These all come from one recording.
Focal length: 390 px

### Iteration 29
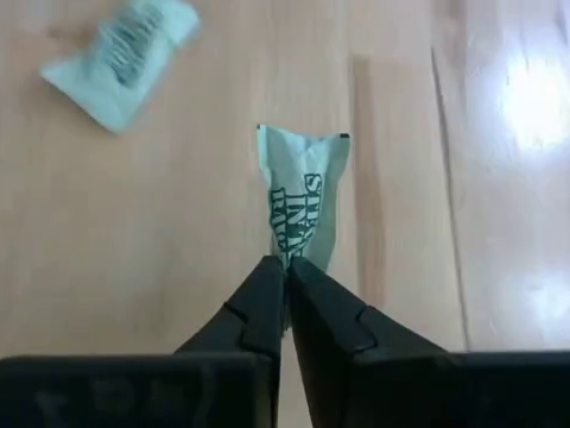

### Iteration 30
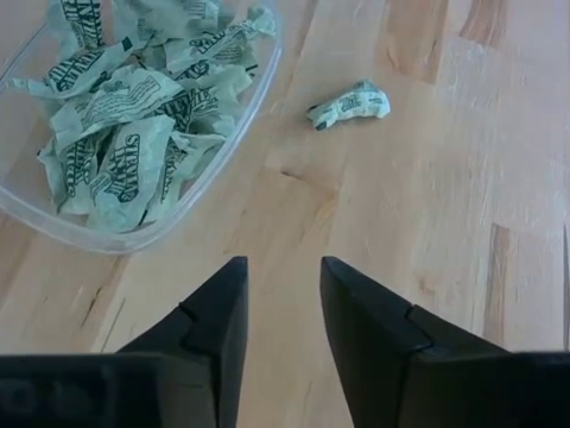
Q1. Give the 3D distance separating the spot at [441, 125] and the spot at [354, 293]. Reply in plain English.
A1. The distance separating the spot at [441, 125] and the spot at [354, 293] is roughly 0.190 m.

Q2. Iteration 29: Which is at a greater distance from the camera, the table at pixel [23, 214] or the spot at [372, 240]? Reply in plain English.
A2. Seen from the camera, of the table at pixel [23, 214] and the spot at [372, 240] the further one is the spot at [372, 240].

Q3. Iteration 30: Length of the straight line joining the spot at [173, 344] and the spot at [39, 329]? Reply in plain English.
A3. Measured point to point, the spot at [173, 344] and the spot at [39, 329] are 0.136 m apart.

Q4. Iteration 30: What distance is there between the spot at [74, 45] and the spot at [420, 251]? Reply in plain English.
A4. The estimated distance from the spot at [420, 251] to the spot at [74, 45] is 0.195 m.

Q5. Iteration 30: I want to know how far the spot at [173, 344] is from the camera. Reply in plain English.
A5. The spot at [173, 344] is at a depth of 0.060 m.

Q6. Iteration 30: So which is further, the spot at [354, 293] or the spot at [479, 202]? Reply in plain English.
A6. Depth comparison of the spot at [354, 293] and the spot at [479, 202]: the farther is the spot at [479, 202].

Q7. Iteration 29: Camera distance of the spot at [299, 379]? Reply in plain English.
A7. Relative to the camera, the spot at [299, 379] sits at a depth of 0.132 m.

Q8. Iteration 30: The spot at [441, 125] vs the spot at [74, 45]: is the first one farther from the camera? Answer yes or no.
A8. Yes.

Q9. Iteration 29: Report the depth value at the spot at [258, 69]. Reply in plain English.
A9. The spot at [258, 69] lies at roughly 0.157 m from the camera.

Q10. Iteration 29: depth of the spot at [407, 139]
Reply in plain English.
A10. The scene depth at the spot at [407, 139] is 0.170 m.

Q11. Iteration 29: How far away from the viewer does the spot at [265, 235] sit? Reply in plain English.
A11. The spot at [265, 235] lies at roughly 0.141 m from the camera.

